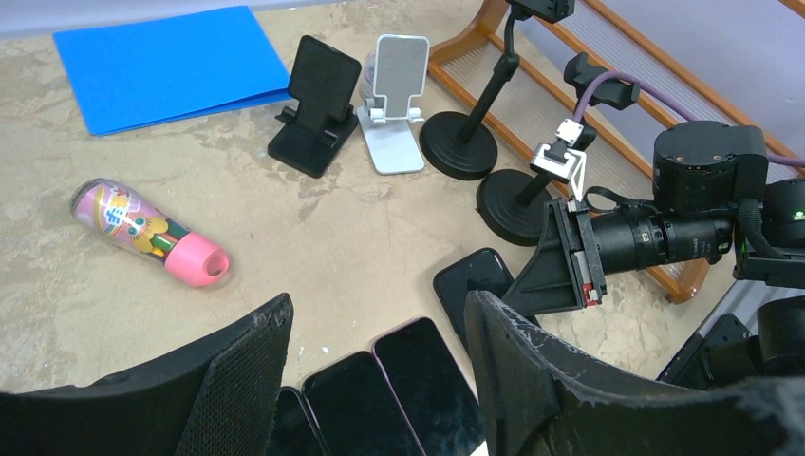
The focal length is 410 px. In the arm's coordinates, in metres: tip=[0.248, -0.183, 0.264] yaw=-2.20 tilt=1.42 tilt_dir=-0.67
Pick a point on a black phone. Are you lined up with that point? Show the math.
Black phone: pixel (303, 437)
Spot straight below the gripper: (318, 414)
Gap right in the image ≈ -0.010 m
Gap up in the image ≈ -0.018 m
Image right, in the arm's axes = (cos(yaw), sin(yaw)) = (cos(-2.20), sin(-2.20)) = (-0.589, -0.808)
Image up, in the arm's axes = (-sin(yaw), cos(yaw)) = (0.808, -0.589)
Move = gap right * image right + gap up * image up = -0.010 * (-0.589, -0.808) + (-0.018) * (0.808, -0.589) = (-0.009, 0.019) m
New position = tip + move = (0.248, -0.183) + (-0.009, 0.019) = (0.239, -0.164) m
Length of the move = sqrt((-0.009)^2 + 0.019^2) = 0.021 m
Lined up (within 0.02 m)? 0.021 >= 0.02, so no
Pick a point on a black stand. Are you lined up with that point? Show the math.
Black stand: pixel (306, 144)
Spot straight below the gripper: (318, 414)
Gap right in the image ≈ -0.050 m
Gap up in the image ≈ 0.286 m
Image right, in the arm's axes = (cos(yaw), sin(yaw)) = (cos(-2.20), sin(-2.20)) = (-0.589, -0.808)
Image up, in the arm's axes = (-sin(yaw), cos(yaw)) = (0.808, -0.589)
Move = gap right * image right + gap up * image up = -0.050 * (-0.589, -0.808) + 0.286 * (0.808, -0.589) = (0.261, -0.128) m
New position = tip + move = (0.248, -0.183) + (0.261, -0.128) = (0.509, -0.311) m
Length of the move = sqrt(0.261^2 + (-0.128)^2) = 0.291 m
Lined up (within 0.02 m)? 0.291 >= 0.02, so no
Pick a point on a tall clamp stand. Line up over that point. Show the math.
Tall clamp stand: pixel (457, 142)
Spot straight below the gripper: (318, 414)
Gap right in the image ≈ 0.139 m
Gap up in the image ≈ 0.339 m
Image right, in the arm's axes = (cos(yaw), sin(yaw)) = (cos(-2.20), sin(-2.20)) = (-0.589, -0.808)
Image up, in the arm's axes = (-sin(yaw), cos(yaw)) = (0.808, -0.589)
Move = gap right * image right + gap up * image up = 0.139 * (-0.589, -0.808) + 0.339 * (0.808, -0.589) = (0.192, -0.312) m
New position = tip + move = (0.248, -0.183) + (0.192, -0.312) = (0.440, -0.495) m
Length of the move = sqrt(0.192^2 + (-0.312)^2) = 0.366 m
Lined up before moving (within 0.02 m)? 0.366 >= 0.02, so no
